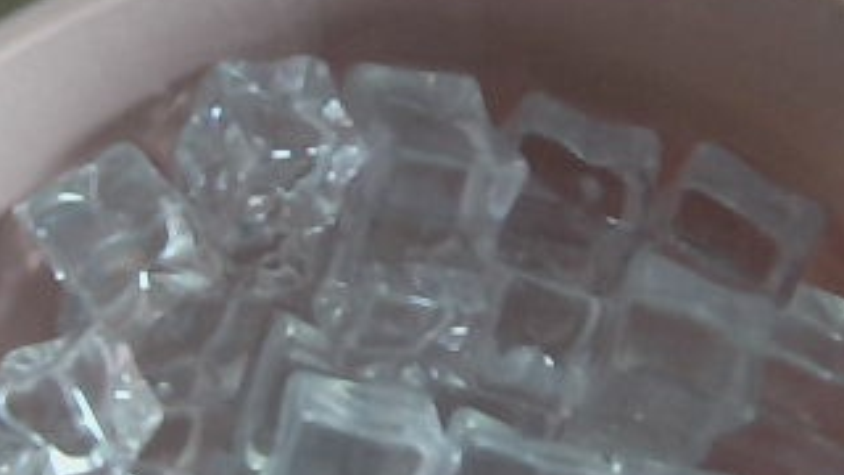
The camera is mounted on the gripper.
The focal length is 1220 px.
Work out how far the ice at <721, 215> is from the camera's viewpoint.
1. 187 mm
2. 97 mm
1.
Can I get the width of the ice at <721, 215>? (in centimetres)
1.7 cm
